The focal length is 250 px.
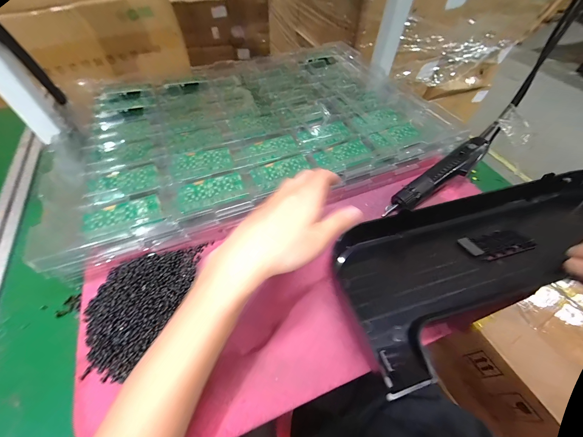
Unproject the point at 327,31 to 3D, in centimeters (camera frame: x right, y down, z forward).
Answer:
(16.8, -86.3, 114.4)

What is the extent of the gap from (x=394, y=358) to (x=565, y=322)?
20.85 inches

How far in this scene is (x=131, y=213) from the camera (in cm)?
33.8

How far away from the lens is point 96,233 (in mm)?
320

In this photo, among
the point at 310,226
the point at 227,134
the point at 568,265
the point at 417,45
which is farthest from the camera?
the point at 417,45

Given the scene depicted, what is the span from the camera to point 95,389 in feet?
0.832

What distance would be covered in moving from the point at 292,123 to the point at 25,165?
49.5cm

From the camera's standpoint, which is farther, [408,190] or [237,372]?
[408,190]

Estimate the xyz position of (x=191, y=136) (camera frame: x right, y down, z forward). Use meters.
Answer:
(-0.181, -0.148, 0.447)

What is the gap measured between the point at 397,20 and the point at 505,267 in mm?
738

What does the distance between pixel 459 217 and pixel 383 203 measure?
11.2 cm

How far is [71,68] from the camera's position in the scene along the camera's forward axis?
705 mm

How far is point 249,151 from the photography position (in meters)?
0.437

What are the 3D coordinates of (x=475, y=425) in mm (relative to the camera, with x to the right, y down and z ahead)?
(269, 303, 363)

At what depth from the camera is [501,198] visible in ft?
1.253

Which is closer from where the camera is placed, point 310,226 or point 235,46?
point 310,226

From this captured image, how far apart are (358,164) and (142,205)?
12.90 inches

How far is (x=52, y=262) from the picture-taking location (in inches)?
11.38

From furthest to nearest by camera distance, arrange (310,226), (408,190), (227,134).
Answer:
(227,134)
(408,190)
(310,226)

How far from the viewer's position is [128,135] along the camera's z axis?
17.41 inches

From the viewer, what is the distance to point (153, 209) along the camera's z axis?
1.128ft

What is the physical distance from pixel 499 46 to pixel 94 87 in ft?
5.354

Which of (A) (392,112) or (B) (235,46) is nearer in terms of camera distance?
(A) (392,112)
